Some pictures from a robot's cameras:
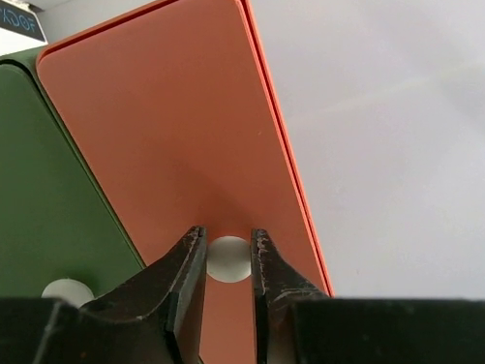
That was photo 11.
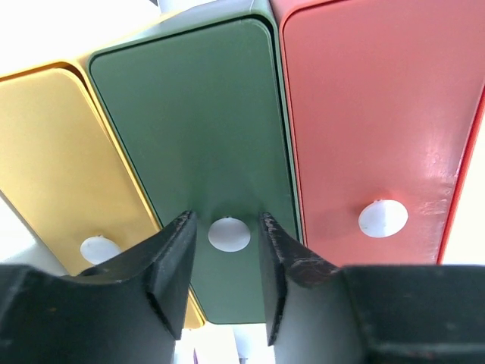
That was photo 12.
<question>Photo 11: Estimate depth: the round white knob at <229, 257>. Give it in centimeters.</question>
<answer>About 15.1 cm.</answer>
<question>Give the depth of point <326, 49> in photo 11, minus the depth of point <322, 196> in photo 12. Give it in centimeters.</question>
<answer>38.1 cm.</answer>
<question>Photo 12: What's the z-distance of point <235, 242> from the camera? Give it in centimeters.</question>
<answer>About 14.9 cm.</answer>
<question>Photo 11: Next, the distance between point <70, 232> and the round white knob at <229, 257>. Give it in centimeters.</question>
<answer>About 6.6 cm.</answer>
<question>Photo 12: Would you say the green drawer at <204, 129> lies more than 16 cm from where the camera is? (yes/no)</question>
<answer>No.</answer>
